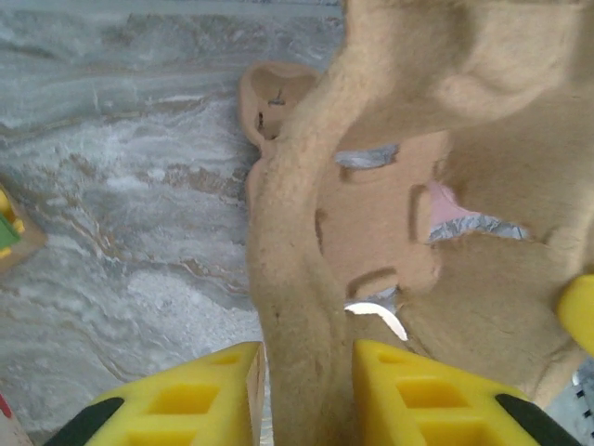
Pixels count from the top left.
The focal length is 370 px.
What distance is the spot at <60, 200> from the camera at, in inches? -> 13.5 inches
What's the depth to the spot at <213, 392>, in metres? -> 0.069 metres
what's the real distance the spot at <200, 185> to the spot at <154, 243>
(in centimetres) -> 7.8 centimetres
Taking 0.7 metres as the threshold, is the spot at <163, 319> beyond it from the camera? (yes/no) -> no
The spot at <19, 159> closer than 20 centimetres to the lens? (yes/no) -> no
